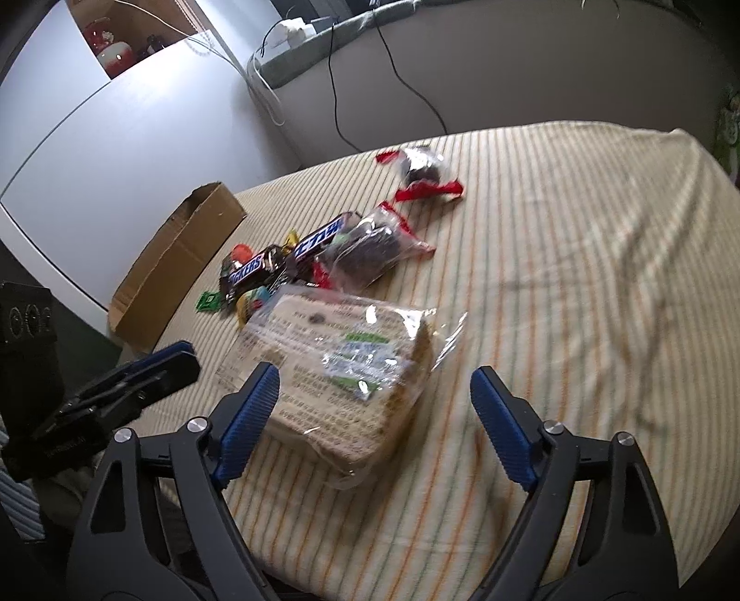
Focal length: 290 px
### Between the bagged bread at (342, 374) and the cardboard box at (175, 268), what's closest to the camera?
the bagged bread

### I'd like the distance from the camera to pixel (439, 159).
20.8 cm

### Is pixel (309, 74) nearer to the camera than pixel (445, 433), or the other way round?
pixel (445, 433)

### Depth check: which is nearer the camera, pixel (282, 228) or pixel (477, 346)?
pixel (477, 346)

### quick q: pixel (464, 119) farther from cam than pixel (333, 139)? Yes or no?
no

### How far does pixel (309, 74) sit from pixel (282, 228)?
46.0 cm

### How much distance lies between the bagged bread at (342, 374) and pixel (333, 139), point to point?
64.9 cm

